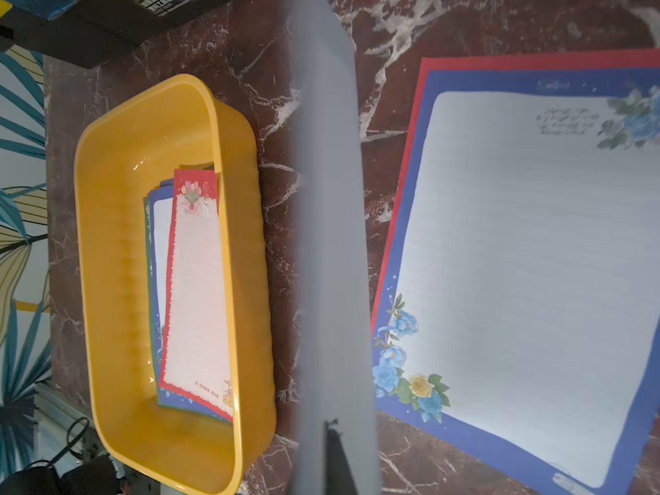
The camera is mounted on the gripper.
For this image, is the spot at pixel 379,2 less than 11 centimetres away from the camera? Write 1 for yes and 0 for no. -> 0
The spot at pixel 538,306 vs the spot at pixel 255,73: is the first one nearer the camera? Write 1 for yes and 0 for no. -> 1
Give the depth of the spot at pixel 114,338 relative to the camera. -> Approximately 40.4 centimetres.
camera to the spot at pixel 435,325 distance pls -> Approximately 25.8 centimetres.
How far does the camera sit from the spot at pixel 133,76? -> Approximately 44.7 centimetres.
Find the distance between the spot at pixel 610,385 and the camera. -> Approximately 20.8 centimetres.
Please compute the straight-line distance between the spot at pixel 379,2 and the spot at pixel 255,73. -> Approximately 13.2 centimetres.
